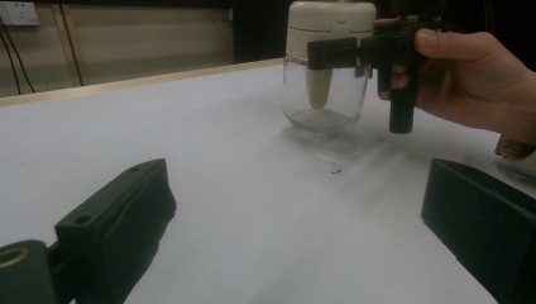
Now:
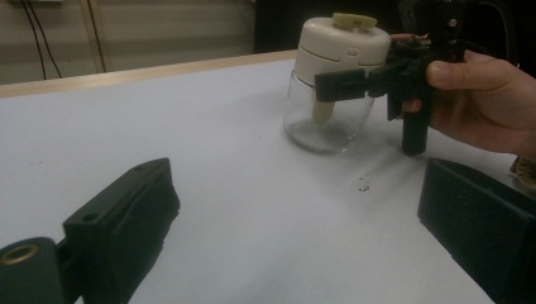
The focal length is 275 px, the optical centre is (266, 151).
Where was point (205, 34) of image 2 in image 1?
[184, 52]
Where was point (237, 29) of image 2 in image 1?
[215, 46]
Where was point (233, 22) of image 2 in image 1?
[211, 39]
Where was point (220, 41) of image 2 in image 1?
[200, 58]
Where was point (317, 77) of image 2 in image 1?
moved
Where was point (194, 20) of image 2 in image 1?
[172, 39]
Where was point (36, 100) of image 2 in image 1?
[15, 110]
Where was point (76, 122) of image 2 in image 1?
[57, 127]
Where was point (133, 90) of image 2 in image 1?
[113, 98]
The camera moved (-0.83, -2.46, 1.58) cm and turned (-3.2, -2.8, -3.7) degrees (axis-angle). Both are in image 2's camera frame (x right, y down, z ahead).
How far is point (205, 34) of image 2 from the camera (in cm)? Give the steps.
Match in image 1: (184, 52)
Lens distortion: small
Corrected for the turn = (184, 52) rotated by (3.2, 2.8, 3.7) degrees = (204, 31)
Disparity in y = 31 - 34 = -3 px, too small to triangulate
Estimated depth ~ 160.5 cm
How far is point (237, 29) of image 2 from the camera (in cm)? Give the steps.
Match in image 1: (215, 46)
Lens distortion: small
Corrected for the turn = (215, 46) rotated by (3.2, 2.8, 3.7) degrees = (235, 26)
Disparity in y = 26 - 29 = -3 px, too small to triangulate
Estimated depth ~ 173.0 cm
